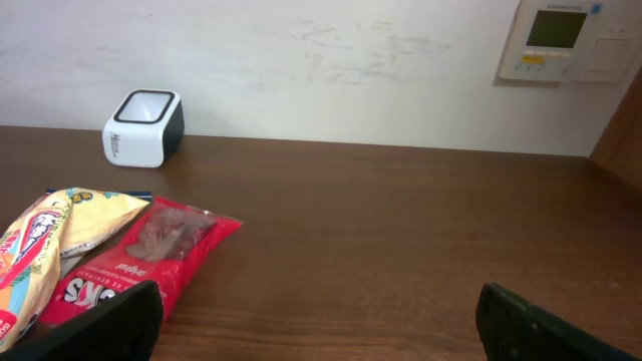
<question>How far apart are the fingertips and the glossy red plastic packet?
(A) 6.6 inches
(B) 10.3 inches</question>
<answer>(B) 10.3 inches</answer>
